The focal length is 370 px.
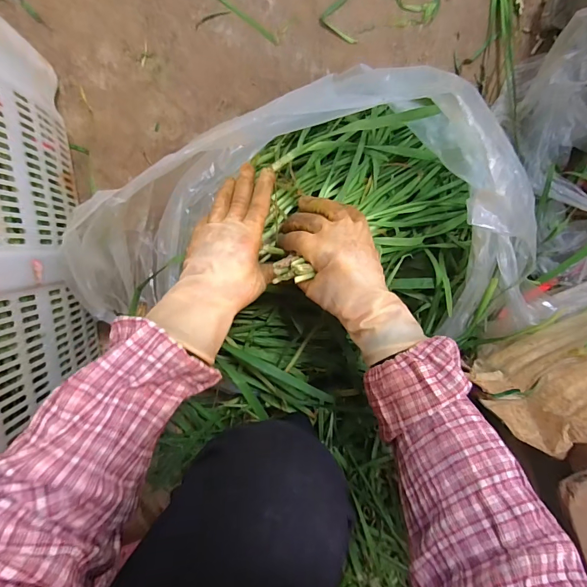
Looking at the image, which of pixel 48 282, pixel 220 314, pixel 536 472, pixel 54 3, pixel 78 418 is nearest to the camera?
pixel 78 418

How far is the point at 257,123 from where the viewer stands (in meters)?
0.37

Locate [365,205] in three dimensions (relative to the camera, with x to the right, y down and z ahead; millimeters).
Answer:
(88, -107, 441)

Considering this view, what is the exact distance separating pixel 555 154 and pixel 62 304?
71.7 cm

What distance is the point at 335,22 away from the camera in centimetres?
56.3

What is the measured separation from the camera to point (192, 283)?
1.152 feet

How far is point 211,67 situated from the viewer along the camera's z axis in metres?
0.57

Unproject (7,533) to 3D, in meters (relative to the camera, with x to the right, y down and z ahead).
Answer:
(-0.166, 0.140, 0.233)

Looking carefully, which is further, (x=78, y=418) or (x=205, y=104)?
(x=205, y=104)

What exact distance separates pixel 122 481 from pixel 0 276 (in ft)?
0.78

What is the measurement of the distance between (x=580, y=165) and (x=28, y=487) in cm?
73.9

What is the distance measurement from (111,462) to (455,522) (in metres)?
0.25

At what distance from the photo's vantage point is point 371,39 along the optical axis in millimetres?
568

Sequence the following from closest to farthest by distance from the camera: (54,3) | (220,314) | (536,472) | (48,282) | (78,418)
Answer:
1. (78,418)
2. (220,314)
3. (536,472)
4. (48,282)
5. (54,3)

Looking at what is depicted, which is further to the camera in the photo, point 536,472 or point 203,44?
point 203,44

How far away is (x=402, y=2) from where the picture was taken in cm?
56.5

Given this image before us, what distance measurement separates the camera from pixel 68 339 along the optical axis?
49.3 centimetres

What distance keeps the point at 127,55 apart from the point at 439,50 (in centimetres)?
48.2

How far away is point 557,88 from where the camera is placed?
1.572ft

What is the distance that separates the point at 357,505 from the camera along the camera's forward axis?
555 millimetres

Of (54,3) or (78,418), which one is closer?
(78,418)

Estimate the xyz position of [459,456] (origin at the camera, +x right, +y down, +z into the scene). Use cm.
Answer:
(12.9, 12.5, 28.1)

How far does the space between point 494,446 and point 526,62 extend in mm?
619
